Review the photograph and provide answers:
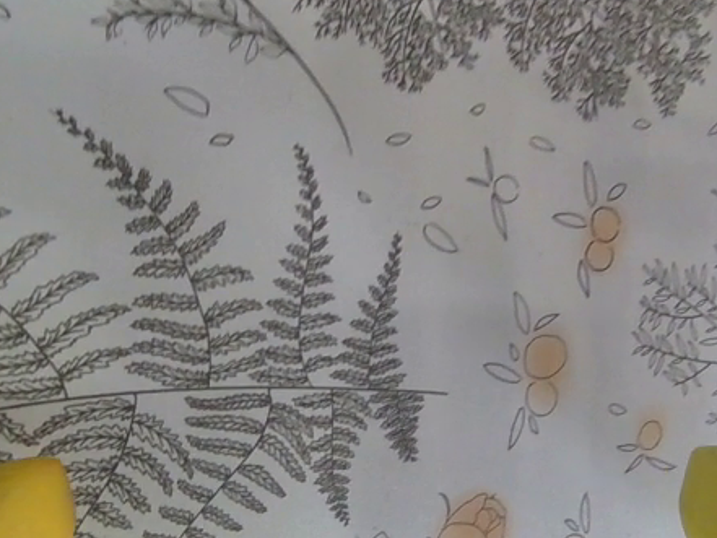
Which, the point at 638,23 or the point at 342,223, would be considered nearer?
the point at 342,223

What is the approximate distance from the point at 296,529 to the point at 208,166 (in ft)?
0.246

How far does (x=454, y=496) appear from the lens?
0.476 feet

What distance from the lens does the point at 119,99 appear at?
0.112m

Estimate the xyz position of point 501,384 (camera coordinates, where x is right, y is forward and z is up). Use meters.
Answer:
(0.034, 0.149, -0.027)

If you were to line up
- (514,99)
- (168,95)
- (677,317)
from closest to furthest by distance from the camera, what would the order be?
1. (168,95)
2. (514,99)
3. (677,317)

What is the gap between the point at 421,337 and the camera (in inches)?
5.49

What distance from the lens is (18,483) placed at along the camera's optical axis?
3.29 inches

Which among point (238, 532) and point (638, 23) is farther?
point (638, 23)

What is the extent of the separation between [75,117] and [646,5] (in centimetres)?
14.1

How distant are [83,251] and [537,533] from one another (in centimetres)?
12.3

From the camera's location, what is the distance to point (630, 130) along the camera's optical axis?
161 millimetres

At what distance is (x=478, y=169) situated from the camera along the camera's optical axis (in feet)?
0.469

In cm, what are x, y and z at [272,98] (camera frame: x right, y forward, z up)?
(-1.7, 12.3, 3.3)

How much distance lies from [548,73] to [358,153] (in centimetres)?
5.4

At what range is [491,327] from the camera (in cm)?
14.7

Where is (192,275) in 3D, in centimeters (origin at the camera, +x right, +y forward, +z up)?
(-3.1, 11.9, -0.1)

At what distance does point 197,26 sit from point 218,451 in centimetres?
8.1

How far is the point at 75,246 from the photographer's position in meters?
0.111

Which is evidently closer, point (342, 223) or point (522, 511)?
point (342, 223)

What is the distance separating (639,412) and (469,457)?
5.3 cm

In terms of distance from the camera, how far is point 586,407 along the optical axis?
160mm

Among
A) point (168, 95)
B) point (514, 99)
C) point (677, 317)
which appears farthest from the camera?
point (677, 317)
